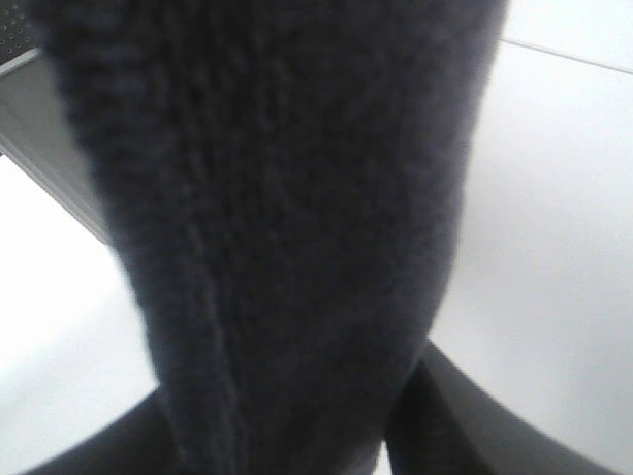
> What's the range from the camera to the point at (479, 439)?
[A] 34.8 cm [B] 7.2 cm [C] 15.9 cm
B
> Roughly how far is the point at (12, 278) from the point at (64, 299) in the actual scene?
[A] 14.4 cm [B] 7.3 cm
B
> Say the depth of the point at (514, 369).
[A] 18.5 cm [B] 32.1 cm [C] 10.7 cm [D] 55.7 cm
B
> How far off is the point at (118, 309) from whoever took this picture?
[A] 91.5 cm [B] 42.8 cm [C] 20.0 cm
B
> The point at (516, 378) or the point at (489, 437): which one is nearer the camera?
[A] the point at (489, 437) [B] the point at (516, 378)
A
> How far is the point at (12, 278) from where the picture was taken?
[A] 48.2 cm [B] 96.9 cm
A
